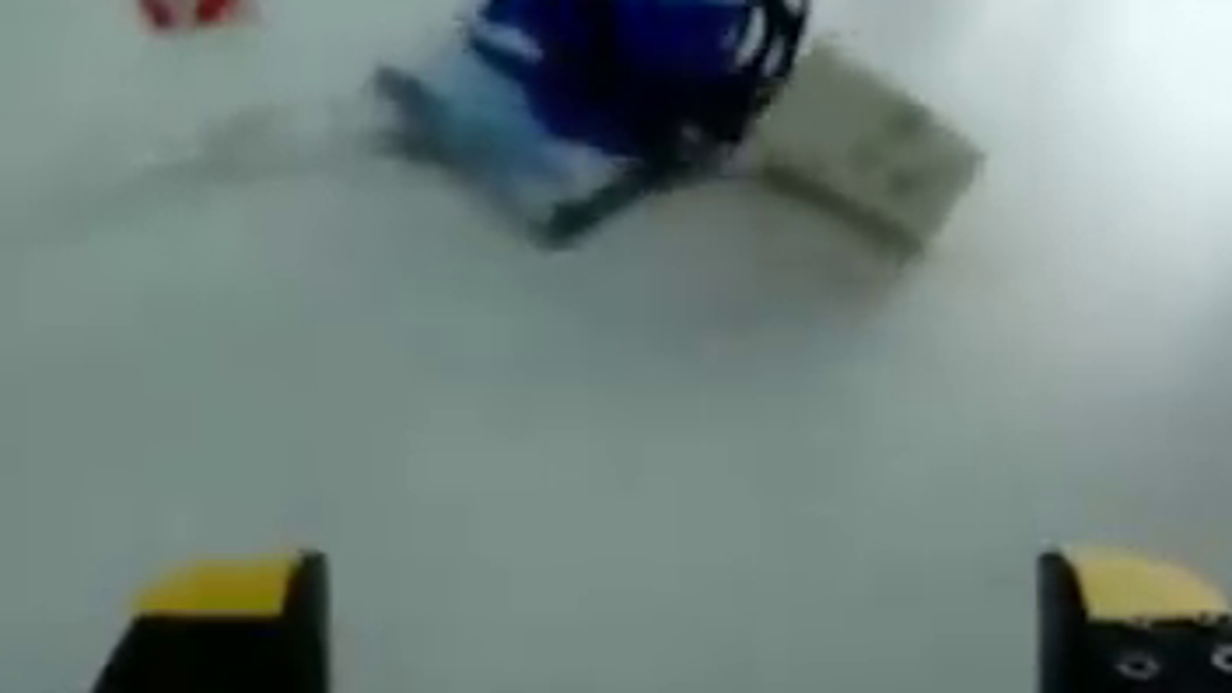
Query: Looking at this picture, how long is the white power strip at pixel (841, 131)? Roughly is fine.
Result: Looks like 8 centimeters.
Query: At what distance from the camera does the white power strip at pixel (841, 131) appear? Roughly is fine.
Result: That's 28 centimeters.
